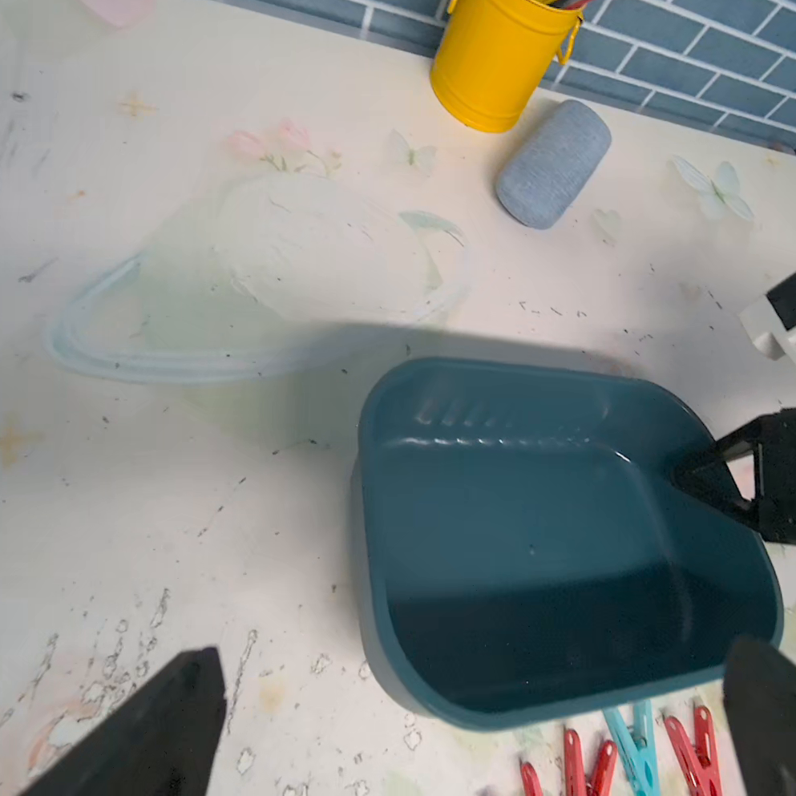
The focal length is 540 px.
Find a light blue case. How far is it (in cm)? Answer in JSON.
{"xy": [552, 175], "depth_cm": 45.0}
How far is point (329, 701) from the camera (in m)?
0.274
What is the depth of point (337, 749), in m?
0.267
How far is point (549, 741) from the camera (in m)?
0.308
